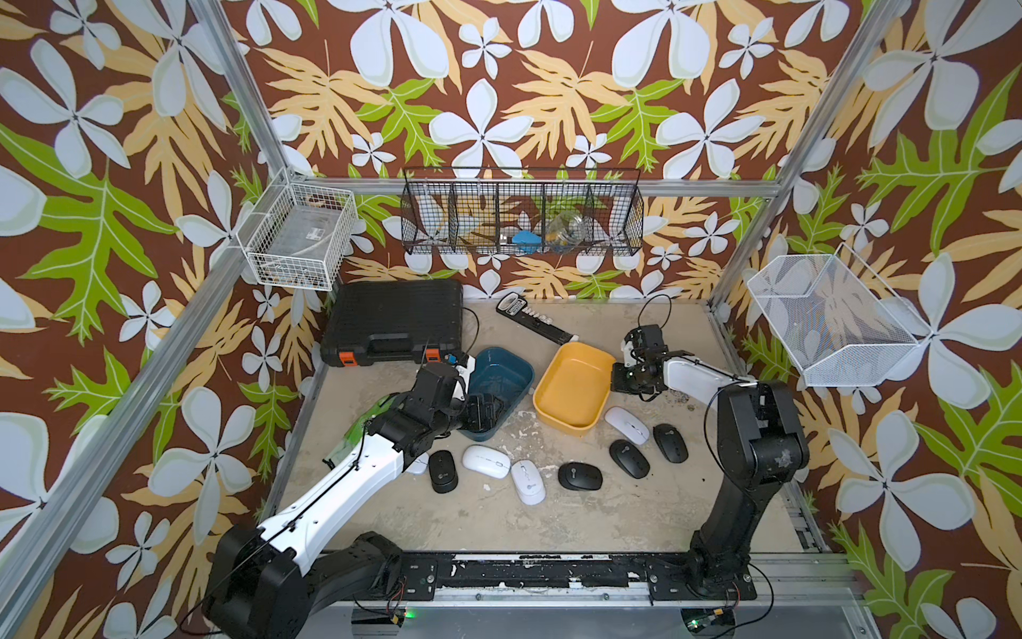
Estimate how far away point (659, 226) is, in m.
1.058
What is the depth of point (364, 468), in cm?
50.9
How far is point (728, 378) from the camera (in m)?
0.597
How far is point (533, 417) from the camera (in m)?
0.977
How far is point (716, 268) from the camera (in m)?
1.165
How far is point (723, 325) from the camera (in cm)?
123.3
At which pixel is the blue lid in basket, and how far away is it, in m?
(528, 242), 0.954 m
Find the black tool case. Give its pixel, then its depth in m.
(377, 320), 1.089 m
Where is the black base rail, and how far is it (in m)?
(665, 576), 0.752 m
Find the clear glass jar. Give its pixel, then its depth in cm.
(565, 234), 89.1 cm
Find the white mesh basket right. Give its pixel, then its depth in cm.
(830, 314), 82.1 cm
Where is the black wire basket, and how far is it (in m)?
(482, 211), 0.988 m
